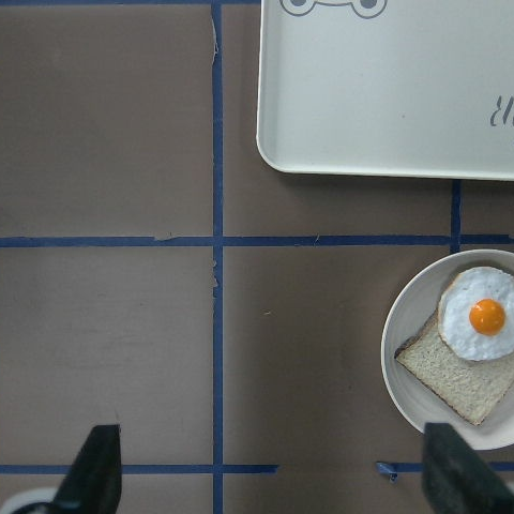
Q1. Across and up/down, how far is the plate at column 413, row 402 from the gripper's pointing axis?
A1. Move 7 inches to the right and 5 inches down.

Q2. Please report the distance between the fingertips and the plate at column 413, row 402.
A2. About 15 inches straight-line.

